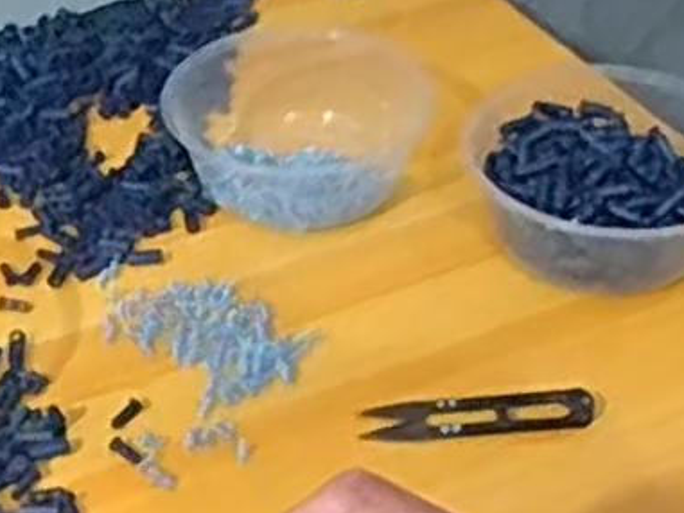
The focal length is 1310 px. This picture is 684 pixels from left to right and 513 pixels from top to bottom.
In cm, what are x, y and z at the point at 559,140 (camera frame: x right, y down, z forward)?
(10.8, -5.8, 67.2)

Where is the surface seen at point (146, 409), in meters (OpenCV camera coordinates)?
(-0.088, 0.069, 0.581)

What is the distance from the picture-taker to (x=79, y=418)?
57.7 cm

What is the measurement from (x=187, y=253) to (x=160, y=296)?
0.118 feet

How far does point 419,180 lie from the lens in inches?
27.71

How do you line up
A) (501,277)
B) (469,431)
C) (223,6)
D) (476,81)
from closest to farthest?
(469,431) < (501,277) < (476,81) < (223,6)

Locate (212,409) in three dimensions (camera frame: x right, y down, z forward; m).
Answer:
(-0.057, 0.068, 0.579)

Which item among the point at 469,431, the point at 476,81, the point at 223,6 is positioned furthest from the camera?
the point at 223,6

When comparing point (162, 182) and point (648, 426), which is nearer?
point (648, 426)

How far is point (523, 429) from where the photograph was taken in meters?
0.57

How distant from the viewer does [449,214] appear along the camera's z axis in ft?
2.24

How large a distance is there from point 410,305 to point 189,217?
5.16 inches

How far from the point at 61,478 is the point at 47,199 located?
19.2cm

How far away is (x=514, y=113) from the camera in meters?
0.69

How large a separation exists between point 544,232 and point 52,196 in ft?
0.85

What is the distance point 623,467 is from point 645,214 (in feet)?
0.45

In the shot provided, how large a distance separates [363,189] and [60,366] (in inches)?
6.93

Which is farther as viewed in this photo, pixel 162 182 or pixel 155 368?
pixel 162 182

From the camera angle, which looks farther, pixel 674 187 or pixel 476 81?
pixel 476 81

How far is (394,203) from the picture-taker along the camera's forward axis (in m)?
0.69

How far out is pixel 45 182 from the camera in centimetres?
69.9

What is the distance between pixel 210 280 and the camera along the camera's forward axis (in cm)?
63.6

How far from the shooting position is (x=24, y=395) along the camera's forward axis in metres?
0.58
